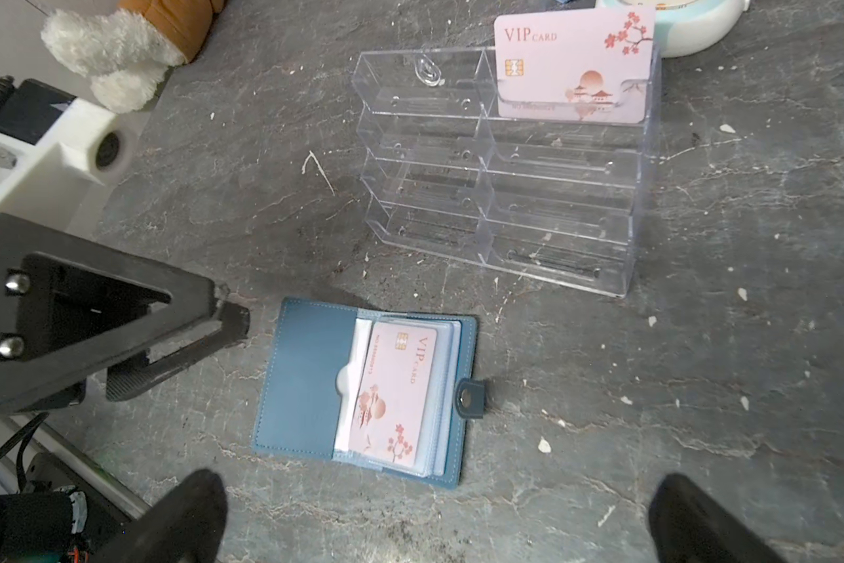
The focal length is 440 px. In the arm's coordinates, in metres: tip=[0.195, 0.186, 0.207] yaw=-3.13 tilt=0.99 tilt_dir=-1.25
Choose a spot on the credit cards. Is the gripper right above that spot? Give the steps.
Credit cards: pixel (397, 392)
Spot straight below the gripper: (576, 478)
Error right in the image ≈ -0.115 m
Error up in the image ≈ 0.051 m
Image right, in the arm's axes = (cos(yaw), sin(yaw)) = (cos(-3.13), sin(-3.13)) = (-1.000, -0.012)
Image up, in the arm's axes = (-sin(yaw), cos(yaw)) = (0.012, -1.000)
Move = error right × image right + error up × image up = -0.115 × (-1.000, -0.012) + 0.051 × (0.012, -1.000) = (0.116, -0.050) m
New position = tip + move = (0.195, 0.186) + (0.116, -0.050) = (0.311, 0.136) m
Distance to move = √(0.116² + (-0.050)²) = 0.126 m
Lined up (within 0.02 m)? 0.126 ≥ 0.02, so no
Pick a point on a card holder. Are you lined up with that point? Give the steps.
Card holder: pixel (304, 382)
Spot straight below the gripper: (576, 478)
Error right in the image ≈ -0.195 m
Error up in the image ≈ 0.062 m
Image right, in the arm's axes = (cos(yaw), sin(yaw)) = (cos(-3.13), sin(-3.13)) = (-1.000, -0.012)
Image up, in the arm's axes = (-sin(yaw), cos(yaw)) = (0.012, -1.000)
Move = error right × image right + error up × image up = -0.195 × (-1.000, -0.012) + 0.062 × (0.012, -1.000) = (0.196, -0.060) m
New position = tip + move = (0.195, 0.186) + (0.196, -0.060) = (0.391, 0.126) m
Distance to move = √(0.196² + (-0.060)²) = 0.205 m
Lined up (within 0.02 m)? 0.205 ≥ 0.02, so no
